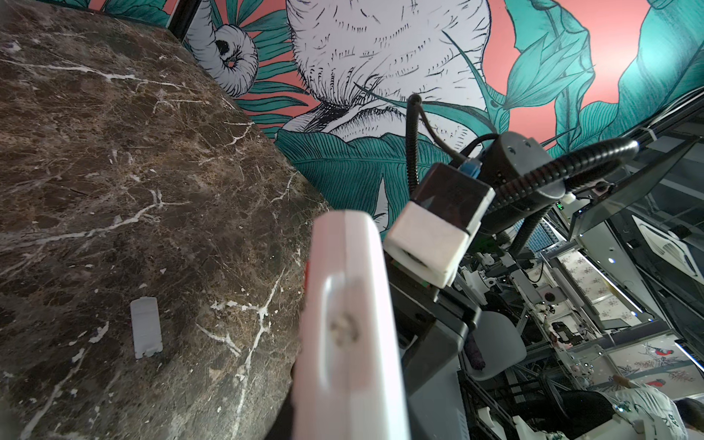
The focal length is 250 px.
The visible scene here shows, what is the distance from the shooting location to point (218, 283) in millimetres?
371

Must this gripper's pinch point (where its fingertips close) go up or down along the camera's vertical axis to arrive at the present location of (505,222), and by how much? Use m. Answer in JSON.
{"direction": "up", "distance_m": 0.044}

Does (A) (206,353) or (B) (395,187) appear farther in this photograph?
(B) (395,187)

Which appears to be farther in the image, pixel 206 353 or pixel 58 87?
pixel 58 87

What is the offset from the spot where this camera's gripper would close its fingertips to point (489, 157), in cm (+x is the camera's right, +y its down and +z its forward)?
(10.8, -8.9, 8.9)

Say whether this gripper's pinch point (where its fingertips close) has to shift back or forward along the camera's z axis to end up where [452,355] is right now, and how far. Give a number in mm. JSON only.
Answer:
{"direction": "forward", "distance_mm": 50}

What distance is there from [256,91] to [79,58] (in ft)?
1.289

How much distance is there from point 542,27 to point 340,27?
1.535 ft

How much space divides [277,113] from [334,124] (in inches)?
7.19

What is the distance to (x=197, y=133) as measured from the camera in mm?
514

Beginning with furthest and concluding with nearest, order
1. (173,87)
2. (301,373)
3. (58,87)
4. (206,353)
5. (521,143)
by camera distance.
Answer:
(173,87) → (58,87) → (206,353) → (521,143) → (301,373)

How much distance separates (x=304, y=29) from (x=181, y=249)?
597mm

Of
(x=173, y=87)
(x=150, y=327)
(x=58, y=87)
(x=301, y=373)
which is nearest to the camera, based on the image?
(x=301, y=373)

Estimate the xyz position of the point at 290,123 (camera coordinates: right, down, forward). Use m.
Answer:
(-0.166, -0.256, 0.763)

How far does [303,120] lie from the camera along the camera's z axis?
751mm

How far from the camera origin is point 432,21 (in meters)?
0.591

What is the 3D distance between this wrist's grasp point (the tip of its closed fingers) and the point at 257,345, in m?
0.325

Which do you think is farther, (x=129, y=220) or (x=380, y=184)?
(x=380, y=184)

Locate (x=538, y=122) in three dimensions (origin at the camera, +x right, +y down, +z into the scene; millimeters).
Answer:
(502, -217, 637)

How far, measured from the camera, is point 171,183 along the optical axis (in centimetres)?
40.6

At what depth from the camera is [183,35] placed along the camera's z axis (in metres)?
0.709

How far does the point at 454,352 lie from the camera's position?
0.471 ft

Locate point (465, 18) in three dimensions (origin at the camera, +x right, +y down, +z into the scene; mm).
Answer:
(283, -422, 576)

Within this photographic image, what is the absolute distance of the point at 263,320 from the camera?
1.283 ft

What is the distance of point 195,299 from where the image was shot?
336 mm

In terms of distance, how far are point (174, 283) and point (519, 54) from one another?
0.816m

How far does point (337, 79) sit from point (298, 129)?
0.180 meters
